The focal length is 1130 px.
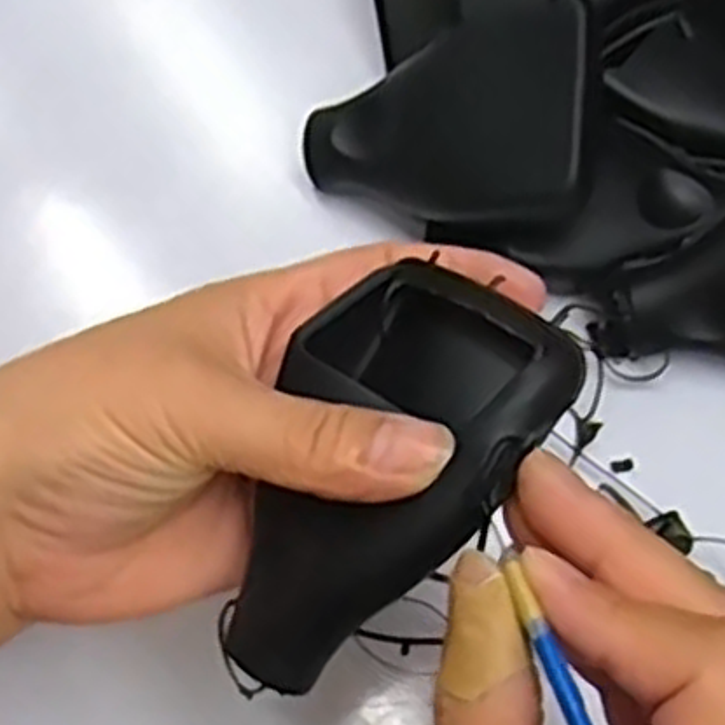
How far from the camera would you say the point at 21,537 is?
0.26m

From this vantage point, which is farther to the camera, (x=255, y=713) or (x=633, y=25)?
(x=633, y=25)

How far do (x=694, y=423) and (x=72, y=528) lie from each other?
0.20 metres

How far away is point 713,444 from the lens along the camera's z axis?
0.36 m

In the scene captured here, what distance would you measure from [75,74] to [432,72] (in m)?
0.35

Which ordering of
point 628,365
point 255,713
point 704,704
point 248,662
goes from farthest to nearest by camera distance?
1. point 628,365
2. point 255,713
3. point 248,662
4. point 704,704

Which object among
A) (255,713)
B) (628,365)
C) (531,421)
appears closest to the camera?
(531,421)

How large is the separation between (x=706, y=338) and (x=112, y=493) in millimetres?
194

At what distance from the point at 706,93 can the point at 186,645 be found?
0.800 feet

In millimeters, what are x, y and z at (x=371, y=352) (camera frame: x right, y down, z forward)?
(2, -2, 287)

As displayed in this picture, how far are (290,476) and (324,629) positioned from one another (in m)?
0.04

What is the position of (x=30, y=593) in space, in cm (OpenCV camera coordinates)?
(-7.7, 5.4, 26.1)

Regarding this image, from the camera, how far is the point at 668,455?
0.36 m

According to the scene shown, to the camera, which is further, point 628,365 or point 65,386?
point 628,365

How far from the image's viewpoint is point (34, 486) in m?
0.24

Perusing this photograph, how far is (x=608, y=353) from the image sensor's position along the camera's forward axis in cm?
36.9

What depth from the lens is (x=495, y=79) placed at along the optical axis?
34.8cm

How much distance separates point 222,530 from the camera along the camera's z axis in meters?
0.28

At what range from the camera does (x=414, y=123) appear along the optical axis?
0.36 m

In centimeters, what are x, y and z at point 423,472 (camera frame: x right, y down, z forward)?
(1.3, 2.4, 24.3)

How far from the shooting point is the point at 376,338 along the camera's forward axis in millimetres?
287

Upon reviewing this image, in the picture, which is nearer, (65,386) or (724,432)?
(65,386)
